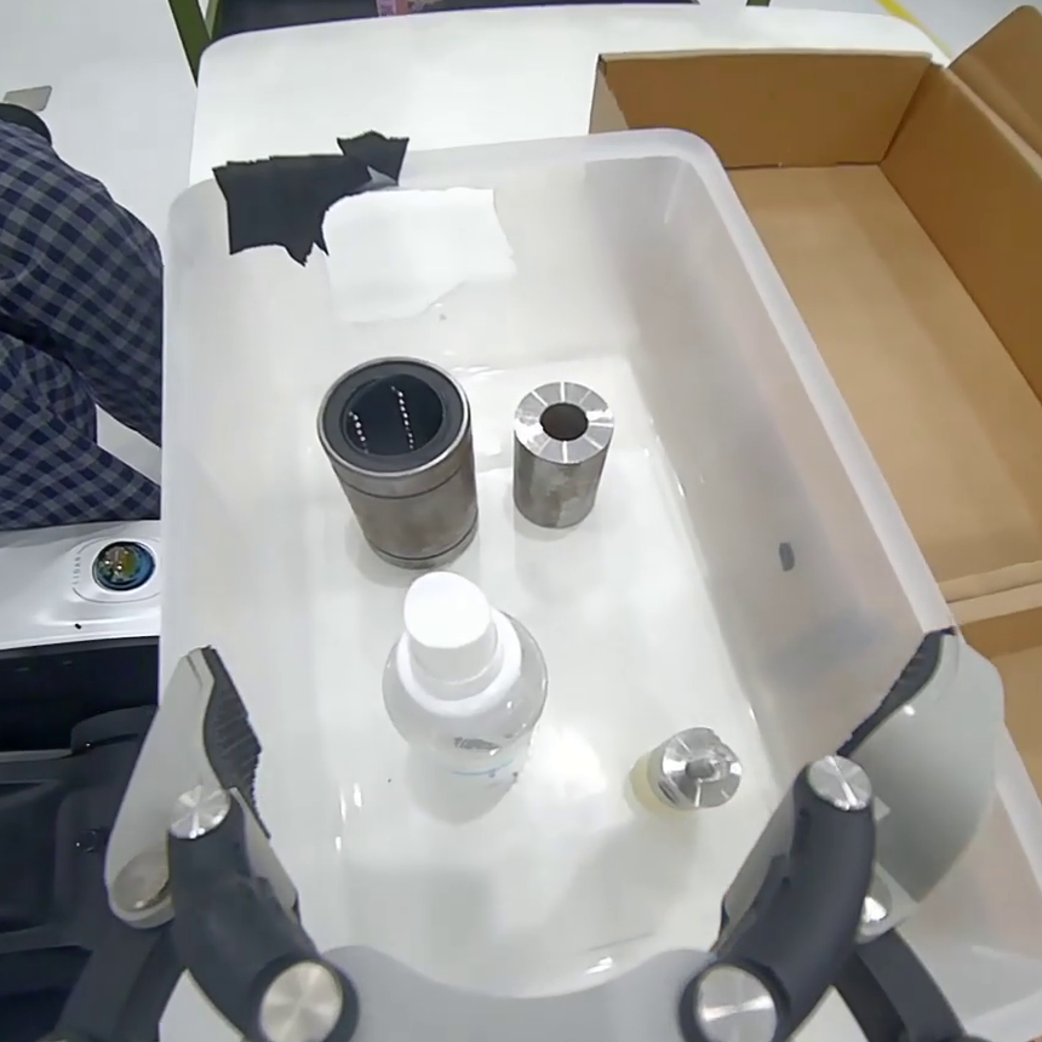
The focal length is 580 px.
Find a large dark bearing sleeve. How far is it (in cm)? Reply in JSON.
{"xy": [400, 471], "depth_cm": 18.7}
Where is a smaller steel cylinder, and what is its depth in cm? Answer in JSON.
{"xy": [561, 467], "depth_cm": 21.5}
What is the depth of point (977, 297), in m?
0.316
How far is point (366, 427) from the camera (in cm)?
21.3
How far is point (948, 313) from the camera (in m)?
0.314
